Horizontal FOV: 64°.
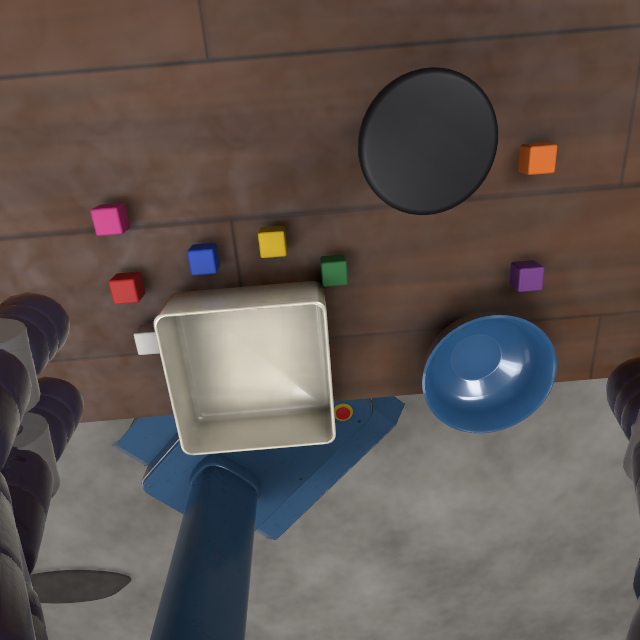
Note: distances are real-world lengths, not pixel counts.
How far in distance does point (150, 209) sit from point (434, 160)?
254mm

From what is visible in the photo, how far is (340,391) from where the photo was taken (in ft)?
1.65

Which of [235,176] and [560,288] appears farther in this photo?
[560,288]

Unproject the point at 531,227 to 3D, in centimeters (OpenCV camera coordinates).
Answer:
(18.5, -8.1, 44.4)

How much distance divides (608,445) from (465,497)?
1.568 feet

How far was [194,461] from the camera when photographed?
4.064ft

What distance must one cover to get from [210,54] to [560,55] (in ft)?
0.88

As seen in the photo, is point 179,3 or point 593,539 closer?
point 179,3

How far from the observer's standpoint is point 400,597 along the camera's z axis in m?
1.85

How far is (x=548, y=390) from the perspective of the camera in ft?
1.50

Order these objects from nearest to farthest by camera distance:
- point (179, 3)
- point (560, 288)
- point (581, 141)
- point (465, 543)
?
point (179, 3) → point (581, 141) → point (560, 288) → point (465, 543)

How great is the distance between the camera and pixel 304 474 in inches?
50.03

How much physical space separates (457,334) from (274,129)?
0.24m

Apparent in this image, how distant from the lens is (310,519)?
66.29 inches

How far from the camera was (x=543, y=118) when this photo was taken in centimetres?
40.9

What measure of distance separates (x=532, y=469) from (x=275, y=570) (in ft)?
3.07

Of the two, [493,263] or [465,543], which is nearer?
[493,263]

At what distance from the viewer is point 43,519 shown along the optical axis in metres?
0.10

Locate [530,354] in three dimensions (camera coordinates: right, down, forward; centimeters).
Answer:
(19.6, 3.2, 47.2)

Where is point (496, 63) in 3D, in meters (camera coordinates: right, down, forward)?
(0.136, -0.198, 0.391)

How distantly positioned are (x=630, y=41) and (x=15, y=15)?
1.505 ft

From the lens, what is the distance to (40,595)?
1.76 metres

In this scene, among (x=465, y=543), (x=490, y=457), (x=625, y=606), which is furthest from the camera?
(x=625, y=606)
